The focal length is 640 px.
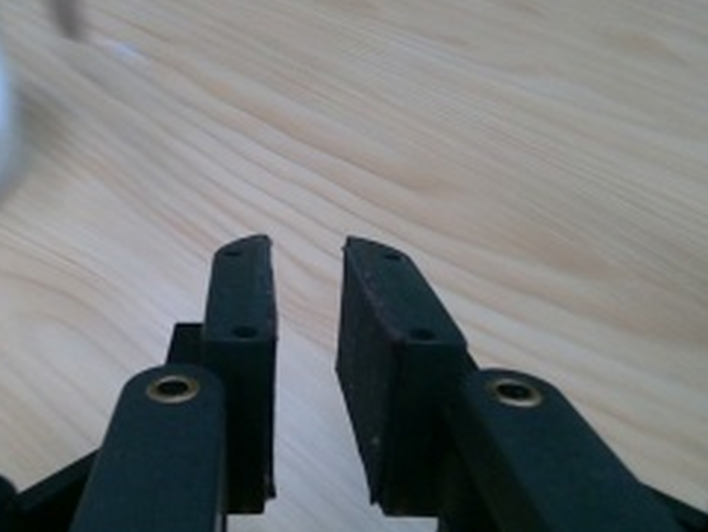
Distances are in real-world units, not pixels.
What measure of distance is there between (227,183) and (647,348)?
0.127 m

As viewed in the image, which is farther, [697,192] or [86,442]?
[697,192]

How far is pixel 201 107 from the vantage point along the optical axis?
8.91 inches

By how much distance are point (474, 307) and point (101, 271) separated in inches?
4.00

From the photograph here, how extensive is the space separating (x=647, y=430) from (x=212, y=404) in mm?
130

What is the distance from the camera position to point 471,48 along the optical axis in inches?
11.43

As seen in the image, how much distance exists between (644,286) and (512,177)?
0.178 feet

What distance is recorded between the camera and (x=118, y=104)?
0.220 meters

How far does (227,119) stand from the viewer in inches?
8.82

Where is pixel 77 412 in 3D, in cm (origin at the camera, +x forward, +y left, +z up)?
(13.5, 6.2, -3.3)

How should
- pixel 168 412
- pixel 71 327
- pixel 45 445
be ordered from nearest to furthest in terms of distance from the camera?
pixel 168 412, pixel 45 445, pixel 71 327

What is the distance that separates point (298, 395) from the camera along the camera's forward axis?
5.90 inches

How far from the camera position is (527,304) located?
0.185 m

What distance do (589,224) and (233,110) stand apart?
125 mm

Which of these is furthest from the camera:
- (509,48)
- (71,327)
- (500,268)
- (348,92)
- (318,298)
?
(509,48)

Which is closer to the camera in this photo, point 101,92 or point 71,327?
point 71,327

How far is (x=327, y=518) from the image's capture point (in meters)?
0.130

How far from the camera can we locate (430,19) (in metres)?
0.306

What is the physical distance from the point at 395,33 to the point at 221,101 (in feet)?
0.320

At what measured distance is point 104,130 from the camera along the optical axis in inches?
8.19

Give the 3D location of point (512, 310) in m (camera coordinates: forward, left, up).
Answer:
(0.182, -0.042, -0.012)

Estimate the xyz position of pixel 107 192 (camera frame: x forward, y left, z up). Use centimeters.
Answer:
(18.6, 7.5, 2.3)
